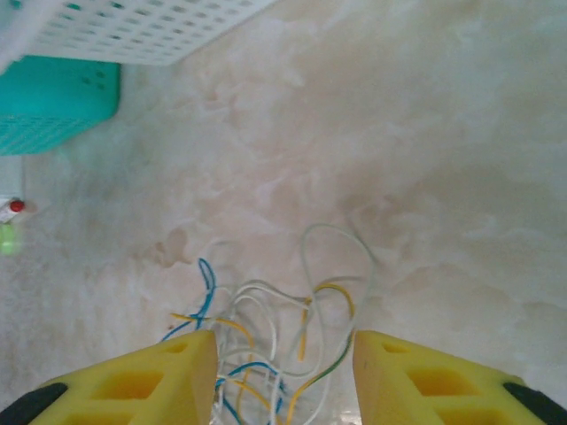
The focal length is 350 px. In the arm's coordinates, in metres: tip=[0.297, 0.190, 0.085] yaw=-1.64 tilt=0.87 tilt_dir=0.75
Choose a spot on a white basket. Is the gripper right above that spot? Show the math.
White basket: pixel (122, 31)
Spot straight below the gripper: (394, 311)
Offset right in the image ~ -0.114 m
Offset up in the image ~ 0.141 m
Image right, in the arm's axes = (cos(yaw), sin(yaw)) = (cos(-1.64), sin(-1.64)) = (-0.069, -0.998)
Image up, in the arm's axes = (-sin(yaw), cos(yaw)) = (0.998, -0.069)
Move = offset right * image right + offset up * image up = -0.114 * (-0.069, -0.998) + 0.141 * (0.998, -0.069) = (0.149, 0.104) m
Target = tip + move = (0.297, 0.190) + (0.149, 0.104) = (0.446, 0.294) m
Distance to move = sqrt(0.149**2 + 0.104**2) = 0.182 m
Lined up (within 0.02 m)? 0.182 >= 0.02, so no
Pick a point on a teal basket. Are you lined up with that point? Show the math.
Teal basket: pixel (54, 99)
Spot straight below the gripper: (394, 311)
Offset right in the image ~ -0.231 m
Offset up in the image ~ 0.138 m
Image right, in the arm's axes = (cos(yaw), sin(yaw)) = (cos(-1.64), sin(-1.64)) = (-0.069, -0.998)
Image up, in the arm's axes = (-sin(yaw), cos(yaw)) = (0.998, -0.069)
Move = offset right * image right + offset up * image up = -0.231 * (-0.069, -0.998) + 0.138 * (0.998, -0.069) = (0.154, 0.221) m
Target = tip + move = (0.297, 0.190) + (0.154, 0.221) = (0.451, 0.411) m
Distance to move = sqrt(0.154**2 + 0.221**2) = 0.269 m
Lined up (within 0.02 m)? 0.269 >= 0.02, so no
